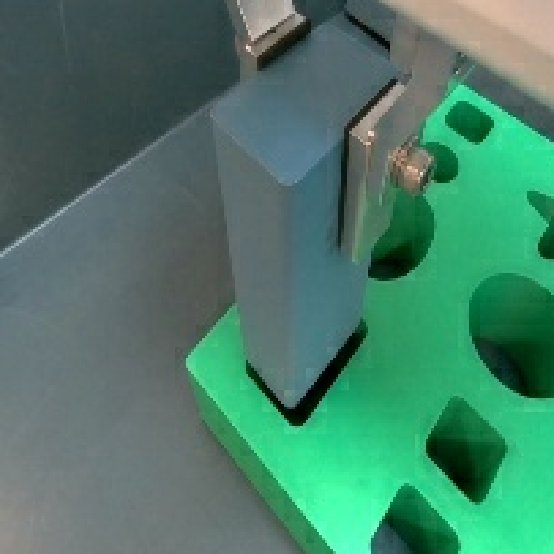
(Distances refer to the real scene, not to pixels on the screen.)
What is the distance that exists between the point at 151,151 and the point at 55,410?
15.8 centimetres

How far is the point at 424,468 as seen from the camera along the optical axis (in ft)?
0.565

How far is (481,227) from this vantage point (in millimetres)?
228

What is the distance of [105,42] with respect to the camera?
27.5 centimetres

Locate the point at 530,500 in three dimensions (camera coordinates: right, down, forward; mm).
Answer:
(102, 68, 165)

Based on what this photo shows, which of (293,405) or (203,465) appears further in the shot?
(203,465)

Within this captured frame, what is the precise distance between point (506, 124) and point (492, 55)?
0.756 feet

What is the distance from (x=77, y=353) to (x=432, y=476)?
0.200 meters

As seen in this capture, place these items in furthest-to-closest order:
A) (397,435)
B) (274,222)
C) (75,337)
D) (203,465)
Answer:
(75,337) > (203,465) > (397,435) > (274,222)

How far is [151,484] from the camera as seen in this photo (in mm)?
220

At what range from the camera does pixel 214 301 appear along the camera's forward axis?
0.268 meters

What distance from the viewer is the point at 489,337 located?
0.251 m

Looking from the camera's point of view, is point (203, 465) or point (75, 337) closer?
point (203, 465)

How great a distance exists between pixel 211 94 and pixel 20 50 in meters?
0.141

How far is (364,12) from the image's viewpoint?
399 millimetres

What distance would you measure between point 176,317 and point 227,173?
15.2cm

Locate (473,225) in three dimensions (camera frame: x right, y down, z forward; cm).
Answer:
(10.8, -2.2, 22.9)

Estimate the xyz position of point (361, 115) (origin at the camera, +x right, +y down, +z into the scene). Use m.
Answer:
(0.023, -0.032, 0.113)

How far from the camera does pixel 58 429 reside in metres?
0.234

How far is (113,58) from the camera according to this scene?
28.3 centimetres

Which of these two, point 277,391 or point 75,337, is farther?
point 75,337

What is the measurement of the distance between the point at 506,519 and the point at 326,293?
0.329ft

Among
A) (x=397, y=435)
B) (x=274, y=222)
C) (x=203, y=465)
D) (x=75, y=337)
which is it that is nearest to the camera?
(x=274, y=222)
